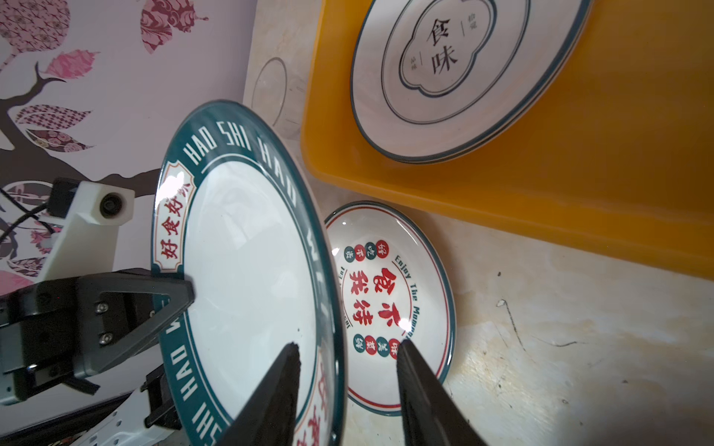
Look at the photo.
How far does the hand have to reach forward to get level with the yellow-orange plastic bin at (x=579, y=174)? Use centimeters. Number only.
9.5
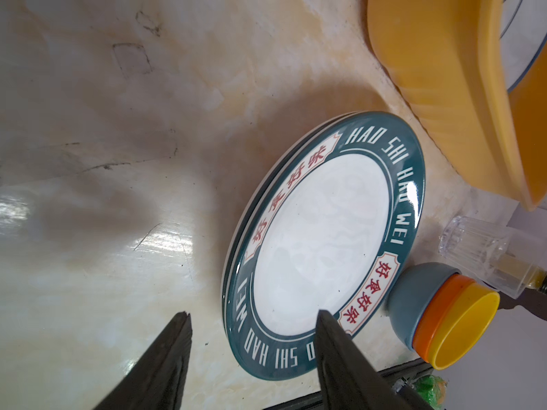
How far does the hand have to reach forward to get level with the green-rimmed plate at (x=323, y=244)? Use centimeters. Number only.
8.3
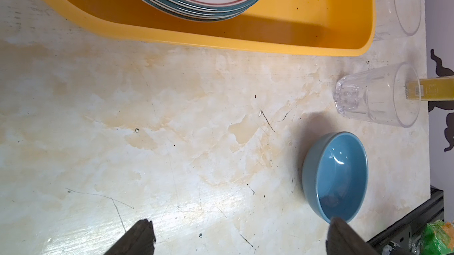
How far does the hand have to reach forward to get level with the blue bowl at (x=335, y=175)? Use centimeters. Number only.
19.7
